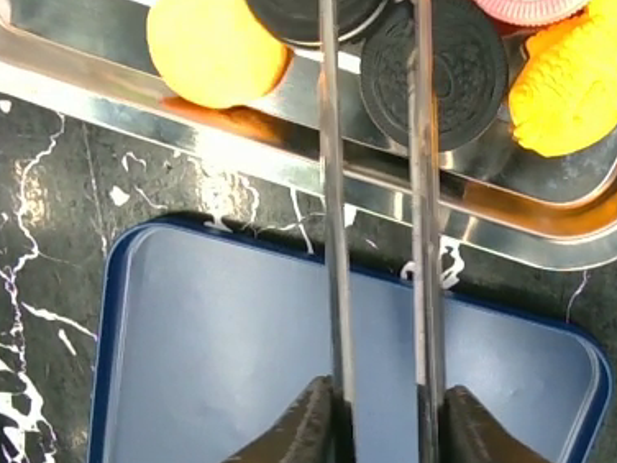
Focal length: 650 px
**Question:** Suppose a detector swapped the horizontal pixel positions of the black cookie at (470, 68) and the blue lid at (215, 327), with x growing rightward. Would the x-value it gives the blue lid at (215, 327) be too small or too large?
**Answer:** too large

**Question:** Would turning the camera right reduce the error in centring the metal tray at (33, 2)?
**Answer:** no

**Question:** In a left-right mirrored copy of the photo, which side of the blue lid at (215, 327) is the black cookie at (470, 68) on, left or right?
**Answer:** left

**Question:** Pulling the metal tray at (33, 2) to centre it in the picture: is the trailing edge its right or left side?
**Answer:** left

